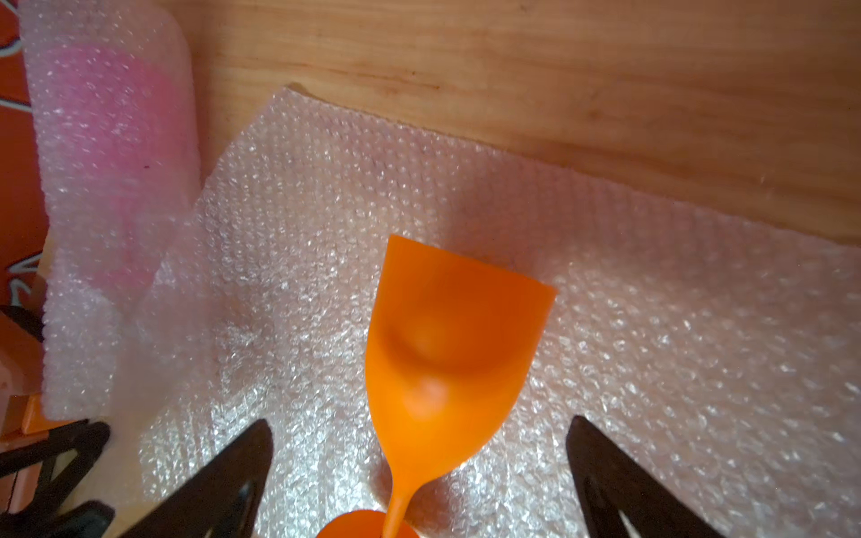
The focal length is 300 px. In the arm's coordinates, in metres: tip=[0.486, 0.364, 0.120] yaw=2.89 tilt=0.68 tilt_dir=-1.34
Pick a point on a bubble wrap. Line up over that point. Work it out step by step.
Bubble wrap: pixel (701, 344)
Spot straight below the gripper: (449, 409)
Error right in the image: about 0.111 m
Error up in the image: about 0.022 m
Image right, in the arm's axes = (cos(yaw), sin(yaw)) = (cos(2.89), sin(2.89)) = (-0.969, 0.249)
Image up, in the arm's axes = (-sin(yaw), cos(yaw)) = (-0.249, -0.969)
Move = error right * image right + error up * image up = 0.111 * (-0.969, 0.249) + 0.022 * (-0.249, -0.969) = (-0.113, 0.006) m
New position = tip + move = (0.486, 0.364) + (-0.113, 0.006) = (0.373, 0.370) m
Length of the move = sqrt((-0.113)^2 + 0.006^2) = 0.113 m
Already lined up (within 0.02 m)? 0.113 >= 0.02, so no
